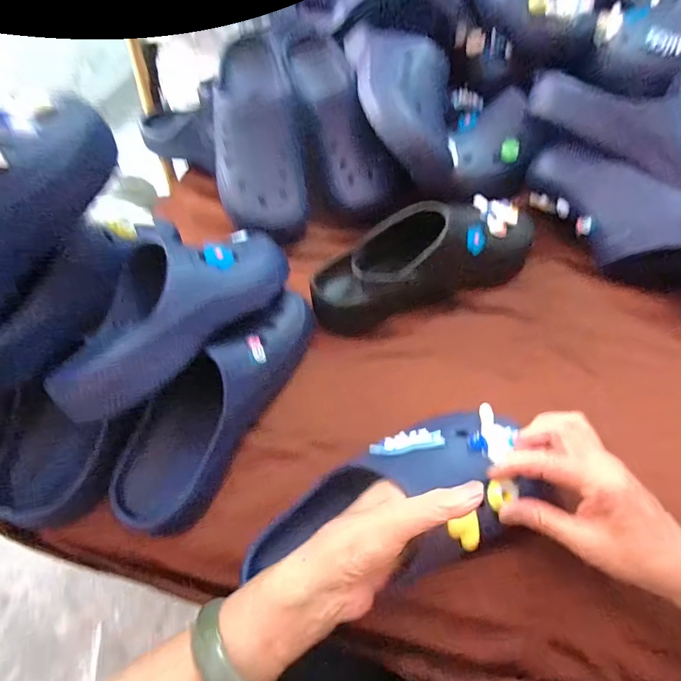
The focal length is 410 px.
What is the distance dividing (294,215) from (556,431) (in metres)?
0.389

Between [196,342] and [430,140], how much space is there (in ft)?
1.209

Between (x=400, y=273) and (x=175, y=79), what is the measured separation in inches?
37.73

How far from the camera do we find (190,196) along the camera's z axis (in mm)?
594

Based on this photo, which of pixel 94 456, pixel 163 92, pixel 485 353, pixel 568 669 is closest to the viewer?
pixel 568 669

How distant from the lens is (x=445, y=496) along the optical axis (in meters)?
0.259

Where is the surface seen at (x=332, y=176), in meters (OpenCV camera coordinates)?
(-0.011, -0.217, 0.542)

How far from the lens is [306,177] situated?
0.537 metres

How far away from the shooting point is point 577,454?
29.4 centimetres

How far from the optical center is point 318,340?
1.487 ft

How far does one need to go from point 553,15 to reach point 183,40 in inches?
33.18

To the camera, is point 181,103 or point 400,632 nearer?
point 400,632

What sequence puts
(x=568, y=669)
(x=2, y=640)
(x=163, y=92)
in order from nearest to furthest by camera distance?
(x=568, y=669) < (x=2, y=640) < (x=163, y=92)

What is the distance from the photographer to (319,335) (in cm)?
45.8

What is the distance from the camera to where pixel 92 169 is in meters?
0.317

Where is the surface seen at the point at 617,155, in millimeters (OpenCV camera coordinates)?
(307, -205, 453)

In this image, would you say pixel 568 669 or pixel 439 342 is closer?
pixel 568 669

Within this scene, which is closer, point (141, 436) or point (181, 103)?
point (141, 436)

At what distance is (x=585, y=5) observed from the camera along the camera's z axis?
1.753 feet

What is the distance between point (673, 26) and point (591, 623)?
2.351ft

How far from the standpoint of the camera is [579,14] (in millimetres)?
532

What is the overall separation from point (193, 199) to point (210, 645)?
544mm

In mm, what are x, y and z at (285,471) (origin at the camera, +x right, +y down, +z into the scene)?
(-52, 124, 388)
